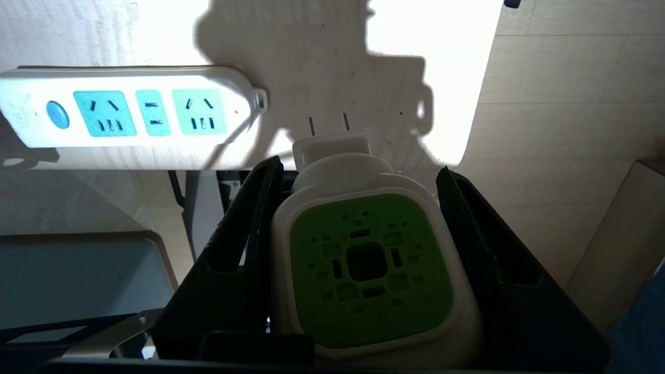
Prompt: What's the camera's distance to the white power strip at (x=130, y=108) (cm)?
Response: 25.6 cm

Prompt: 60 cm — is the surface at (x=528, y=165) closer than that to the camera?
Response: no

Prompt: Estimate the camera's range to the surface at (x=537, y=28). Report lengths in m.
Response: 0.930 m

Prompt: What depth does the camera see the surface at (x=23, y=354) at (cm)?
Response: 36.8 cm

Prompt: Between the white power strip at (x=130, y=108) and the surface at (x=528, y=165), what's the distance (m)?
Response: 1.238 m

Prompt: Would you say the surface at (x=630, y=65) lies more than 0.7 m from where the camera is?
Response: yes

